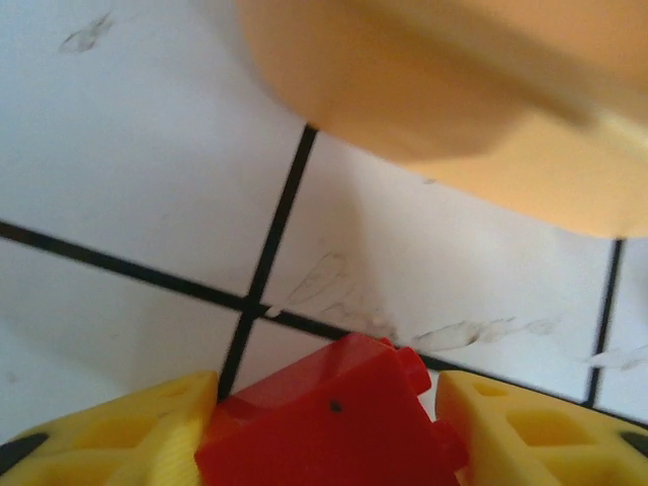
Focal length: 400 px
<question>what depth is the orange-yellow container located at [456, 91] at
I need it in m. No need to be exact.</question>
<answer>About 0.05 m from the camera.</answer>
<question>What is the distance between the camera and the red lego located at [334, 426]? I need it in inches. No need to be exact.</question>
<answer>The depth is 3 in.</answer>
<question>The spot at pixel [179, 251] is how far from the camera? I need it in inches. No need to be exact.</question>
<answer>I'd estimate 4 in.</answer>
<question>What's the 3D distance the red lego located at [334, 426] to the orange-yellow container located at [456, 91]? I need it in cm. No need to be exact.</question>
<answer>About 6 cm, straight-line.</answer>
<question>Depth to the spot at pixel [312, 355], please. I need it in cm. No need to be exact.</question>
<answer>Roughly 10 cm from the viewpoint.</answer>
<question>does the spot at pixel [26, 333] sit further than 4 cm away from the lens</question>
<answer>yes</answer>
